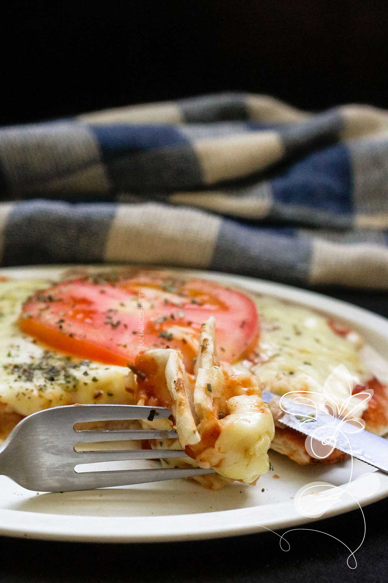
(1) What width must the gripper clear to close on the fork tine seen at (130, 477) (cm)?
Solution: 0.4 centimeters.
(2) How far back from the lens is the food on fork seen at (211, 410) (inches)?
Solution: 8.1 inches.
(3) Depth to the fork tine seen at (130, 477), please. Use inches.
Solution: 8.4 inches.
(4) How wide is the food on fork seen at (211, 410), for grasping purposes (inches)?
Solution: 1.6 inches.
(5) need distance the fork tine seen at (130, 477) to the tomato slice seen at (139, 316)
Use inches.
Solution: 2.6 inches.
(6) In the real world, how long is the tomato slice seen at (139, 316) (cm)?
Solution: 7.8 centimeters.
